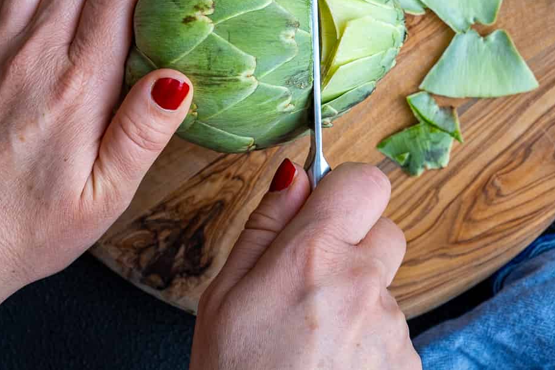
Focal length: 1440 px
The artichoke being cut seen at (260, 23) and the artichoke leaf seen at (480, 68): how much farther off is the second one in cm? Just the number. 10.8
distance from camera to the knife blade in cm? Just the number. 57.4
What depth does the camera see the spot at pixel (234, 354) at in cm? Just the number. 55.1
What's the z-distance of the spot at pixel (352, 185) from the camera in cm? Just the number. 55.9
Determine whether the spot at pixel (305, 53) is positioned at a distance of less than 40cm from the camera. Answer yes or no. no
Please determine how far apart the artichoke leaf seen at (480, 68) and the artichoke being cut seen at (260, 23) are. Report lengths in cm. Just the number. 14.7
